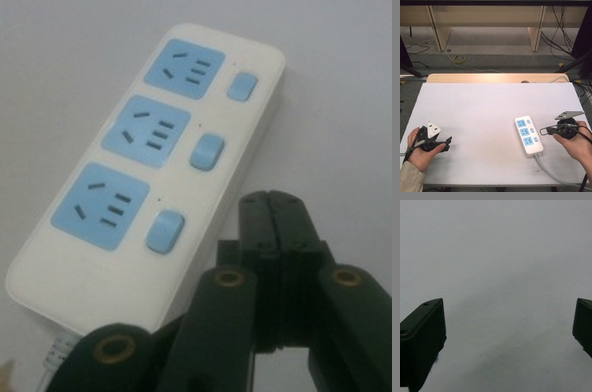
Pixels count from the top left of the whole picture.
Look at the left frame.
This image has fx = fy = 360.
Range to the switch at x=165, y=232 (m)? Approx. 0.152 metres.
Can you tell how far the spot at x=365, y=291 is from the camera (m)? Approx. 0.065 metres.
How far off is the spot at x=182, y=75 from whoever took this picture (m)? Approx. 0.187 metres.
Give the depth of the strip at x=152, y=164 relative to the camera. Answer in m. Approx. 0.168 metres.
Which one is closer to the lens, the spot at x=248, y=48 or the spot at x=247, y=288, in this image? The spot at x=247, y=288.
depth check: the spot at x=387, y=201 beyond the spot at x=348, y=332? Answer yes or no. Yes.
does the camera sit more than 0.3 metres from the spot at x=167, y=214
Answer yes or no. No.
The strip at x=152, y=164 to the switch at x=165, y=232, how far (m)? Approx. 0.035 metres.
